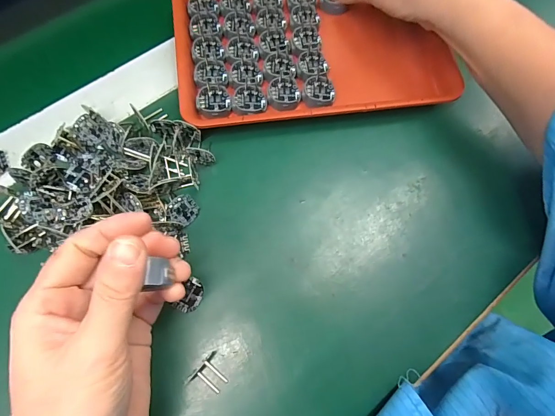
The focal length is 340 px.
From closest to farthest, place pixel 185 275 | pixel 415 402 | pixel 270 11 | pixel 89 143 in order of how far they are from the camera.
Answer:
1. pixel 185 275
2. pixel 415 402
3. pixel 89 143
4. pixel 270 11

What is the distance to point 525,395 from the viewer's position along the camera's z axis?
177 mm

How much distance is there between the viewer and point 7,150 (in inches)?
10.76

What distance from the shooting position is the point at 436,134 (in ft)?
0.981

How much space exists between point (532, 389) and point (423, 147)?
190mm

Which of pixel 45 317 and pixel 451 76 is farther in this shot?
pixel 451 76

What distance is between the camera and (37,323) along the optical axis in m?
0.151

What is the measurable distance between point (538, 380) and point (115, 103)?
350 millimetres

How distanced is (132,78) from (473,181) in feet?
1.016

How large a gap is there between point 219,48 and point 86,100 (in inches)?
4.83

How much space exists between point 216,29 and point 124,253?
0.243 m

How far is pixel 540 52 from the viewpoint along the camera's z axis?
0.716ft

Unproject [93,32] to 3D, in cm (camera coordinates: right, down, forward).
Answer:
(-37.5, -35.8, 69.4)

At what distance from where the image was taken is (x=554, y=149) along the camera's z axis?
22.3cm

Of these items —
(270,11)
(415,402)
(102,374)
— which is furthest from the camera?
(270,11)

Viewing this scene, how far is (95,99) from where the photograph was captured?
0.961 ft

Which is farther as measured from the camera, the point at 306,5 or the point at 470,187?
the point at 306,5

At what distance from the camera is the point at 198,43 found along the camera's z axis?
0.302m

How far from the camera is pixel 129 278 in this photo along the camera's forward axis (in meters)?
0.146

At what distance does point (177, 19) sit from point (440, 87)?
23.9 cm

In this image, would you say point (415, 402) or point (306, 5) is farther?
point (306, 5)

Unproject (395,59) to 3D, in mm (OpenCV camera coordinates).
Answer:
(110, -138, 316)

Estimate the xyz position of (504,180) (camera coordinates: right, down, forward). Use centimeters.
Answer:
(19.2, -2.3, 28.7)
